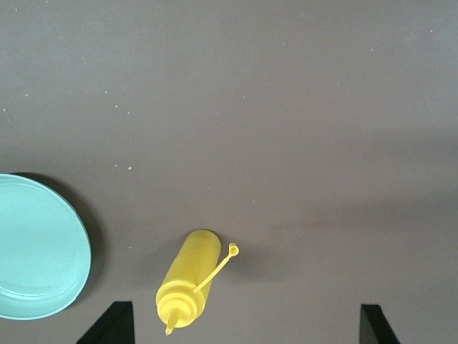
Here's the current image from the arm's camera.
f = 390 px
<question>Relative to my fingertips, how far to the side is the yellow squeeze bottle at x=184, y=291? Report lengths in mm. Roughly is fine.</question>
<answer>With respect to the gripper tips, the lateral displacement of the yellow squeeze bottle at x=184, y=291 is 75 millimeters to the left.</answer>
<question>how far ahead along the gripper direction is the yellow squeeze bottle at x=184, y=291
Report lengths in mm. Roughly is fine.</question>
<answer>In the pointing direction, the distance still to close between the jaws and the yellow squeeze bottle at x=184, y=291 is 196 millimeters.</answer>
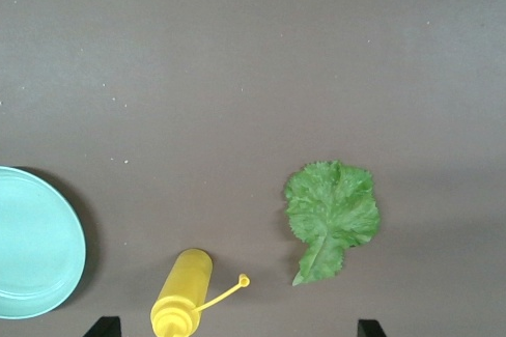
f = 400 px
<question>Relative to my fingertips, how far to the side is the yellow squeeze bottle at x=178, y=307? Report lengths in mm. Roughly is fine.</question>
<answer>With respect to the gripper tips, the lateral displacement of the yellow squeeze bottle at x=178, y=307 is 74 millimeters to the left.</answer>
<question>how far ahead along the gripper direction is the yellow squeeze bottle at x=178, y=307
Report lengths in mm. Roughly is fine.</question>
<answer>In the pointing direction, the distance still to close between the jaws and the yellow squeeze bottle at x=178, y=307 is 208 millimeters.</answer>
